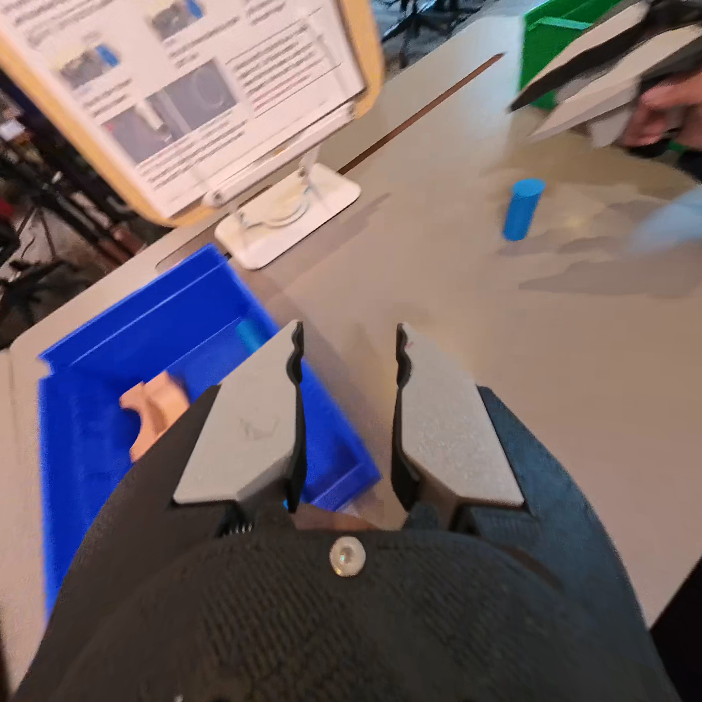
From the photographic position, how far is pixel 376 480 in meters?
0.226

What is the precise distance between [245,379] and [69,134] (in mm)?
339

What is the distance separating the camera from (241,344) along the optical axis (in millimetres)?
382

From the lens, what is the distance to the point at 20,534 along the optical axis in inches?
12.73

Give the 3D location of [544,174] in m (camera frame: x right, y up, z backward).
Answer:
(0.265, 0.242, -0.403)

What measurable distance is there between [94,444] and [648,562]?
46.0cm

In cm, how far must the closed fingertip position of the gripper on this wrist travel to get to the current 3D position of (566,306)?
27.3

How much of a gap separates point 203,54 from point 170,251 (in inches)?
12.68

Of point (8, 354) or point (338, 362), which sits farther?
point (8, 354)

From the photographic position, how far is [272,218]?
1.581 feet

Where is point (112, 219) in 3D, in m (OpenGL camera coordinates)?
(-1.182, 0.652, -1.456)

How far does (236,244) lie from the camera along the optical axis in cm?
48.2

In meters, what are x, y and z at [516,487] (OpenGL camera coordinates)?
(0.036, -0.030, -0.065)

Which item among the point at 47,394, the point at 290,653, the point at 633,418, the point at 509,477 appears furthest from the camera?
the point at 47,394

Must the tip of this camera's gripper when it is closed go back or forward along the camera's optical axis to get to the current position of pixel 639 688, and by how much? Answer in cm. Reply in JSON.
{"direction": "back", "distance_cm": 11.3}

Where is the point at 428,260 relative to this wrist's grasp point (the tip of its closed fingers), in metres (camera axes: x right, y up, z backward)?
(0.100, 0.102, -0.226)

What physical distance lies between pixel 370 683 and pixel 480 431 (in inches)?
2.18

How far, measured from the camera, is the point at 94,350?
12.83 inches

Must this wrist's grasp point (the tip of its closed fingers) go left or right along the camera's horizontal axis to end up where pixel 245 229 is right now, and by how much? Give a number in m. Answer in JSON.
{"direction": "left", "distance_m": 0.178}

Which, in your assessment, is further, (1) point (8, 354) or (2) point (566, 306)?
(1) point (8, 354)

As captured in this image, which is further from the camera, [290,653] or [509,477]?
[509,477]

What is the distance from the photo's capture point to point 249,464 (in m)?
0.069

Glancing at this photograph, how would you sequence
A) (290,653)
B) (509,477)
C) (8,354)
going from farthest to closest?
(8,354)
(509,477)
(290,653)

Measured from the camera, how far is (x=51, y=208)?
1467mm

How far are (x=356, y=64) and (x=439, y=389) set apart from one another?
435 mm

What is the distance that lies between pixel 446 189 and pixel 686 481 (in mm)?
413

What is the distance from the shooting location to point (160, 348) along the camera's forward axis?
14.56 inches
